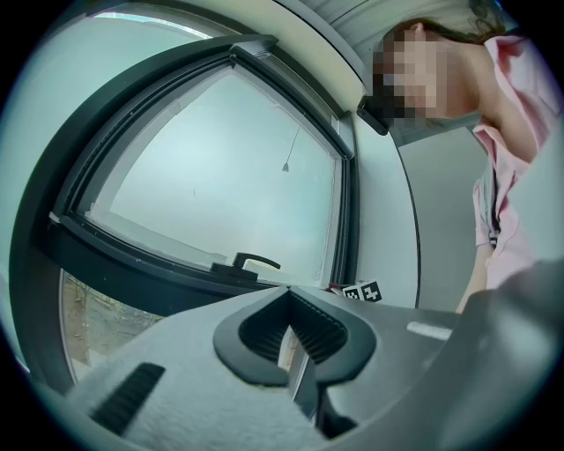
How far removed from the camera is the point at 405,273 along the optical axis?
0.38 metres

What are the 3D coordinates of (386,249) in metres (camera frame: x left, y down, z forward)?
(-0.416, 0.111, 0.469)

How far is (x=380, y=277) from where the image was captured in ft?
1.46

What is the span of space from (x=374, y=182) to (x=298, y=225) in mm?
487

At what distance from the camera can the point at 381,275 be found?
1.461 ft

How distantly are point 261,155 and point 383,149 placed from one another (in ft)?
2.37

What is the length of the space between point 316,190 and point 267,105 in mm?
458

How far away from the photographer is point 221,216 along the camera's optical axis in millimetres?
328

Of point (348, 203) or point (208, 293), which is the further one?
point (348, 203)

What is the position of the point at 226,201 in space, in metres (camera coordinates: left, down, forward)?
(0.158, -0.059, 0.342)

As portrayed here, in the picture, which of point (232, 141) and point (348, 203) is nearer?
point (232, 141)

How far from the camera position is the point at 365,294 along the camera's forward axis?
11.19 inches

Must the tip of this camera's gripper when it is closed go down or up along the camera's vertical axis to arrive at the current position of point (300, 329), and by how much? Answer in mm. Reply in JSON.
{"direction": "down", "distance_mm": 31}

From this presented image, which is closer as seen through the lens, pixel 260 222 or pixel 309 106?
pixel 260 222

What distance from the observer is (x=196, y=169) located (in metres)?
0.30

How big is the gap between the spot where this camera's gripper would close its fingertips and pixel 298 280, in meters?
0.39

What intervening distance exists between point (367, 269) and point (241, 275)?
19.46 inches

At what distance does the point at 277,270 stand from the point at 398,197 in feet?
2.00

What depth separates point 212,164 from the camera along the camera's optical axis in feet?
1.06

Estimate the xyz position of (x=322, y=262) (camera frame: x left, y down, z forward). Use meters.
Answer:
(-0.165, 0.177, 0.564)

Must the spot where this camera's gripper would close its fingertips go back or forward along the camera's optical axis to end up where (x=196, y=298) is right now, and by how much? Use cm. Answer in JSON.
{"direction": "forward", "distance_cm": 9.9}

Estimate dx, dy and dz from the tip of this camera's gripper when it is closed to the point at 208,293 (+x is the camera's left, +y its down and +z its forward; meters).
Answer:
(0.161, 0.088, 0.115)

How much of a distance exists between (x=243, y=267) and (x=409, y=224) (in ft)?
2.09

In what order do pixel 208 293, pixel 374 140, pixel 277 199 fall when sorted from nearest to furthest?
pixel 208 293 < pixel 277 199 < pixel 374 140

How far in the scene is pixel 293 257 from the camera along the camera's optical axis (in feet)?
1.51

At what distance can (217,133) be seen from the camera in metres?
0.34

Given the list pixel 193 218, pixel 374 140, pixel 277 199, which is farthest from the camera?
pixel 374 140
